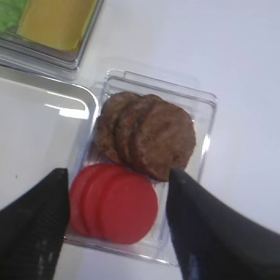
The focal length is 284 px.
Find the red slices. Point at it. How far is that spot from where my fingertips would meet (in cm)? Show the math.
Where the fingertips would meet: at (118, 189), depth ≈ 12.2 cm
Red slices: at (115, 204), depth ≈ 30.8 cm
Forward = object depth - fingertip depth = 30.8 - 12.2 = 18.6 cm
Right of the fingertips ≈ -0.4 cm
Down from the fingertips ≈ 5.5 cm
Distance = √(forward² + right² + down²) = √(18.6² + (-0.4)² + 5.5²) = 19.4 cm
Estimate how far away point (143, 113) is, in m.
0.315
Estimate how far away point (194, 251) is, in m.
0.087
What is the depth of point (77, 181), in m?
0.298
